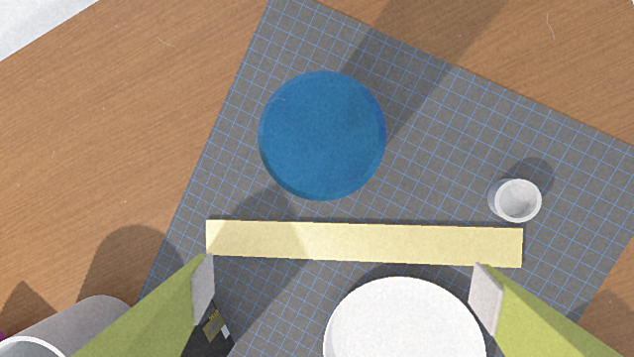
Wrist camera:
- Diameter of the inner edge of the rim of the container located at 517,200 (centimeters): 2.7 cm
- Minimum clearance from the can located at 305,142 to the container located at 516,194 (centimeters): 9.6 cm
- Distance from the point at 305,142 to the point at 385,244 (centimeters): 15.1 cm
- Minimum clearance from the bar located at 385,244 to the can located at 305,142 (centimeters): 3.5 cm
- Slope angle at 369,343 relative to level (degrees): 0°
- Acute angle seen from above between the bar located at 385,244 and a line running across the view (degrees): 0°
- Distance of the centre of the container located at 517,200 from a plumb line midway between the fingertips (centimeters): 12.5 cm
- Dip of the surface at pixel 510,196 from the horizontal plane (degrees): 0°
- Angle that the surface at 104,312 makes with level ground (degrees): 89°
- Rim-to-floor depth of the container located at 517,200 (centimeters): 1.2 cm
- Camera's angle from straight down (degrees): 9°
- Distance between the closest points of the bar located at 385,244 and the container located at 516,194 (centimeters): 0.7 cm
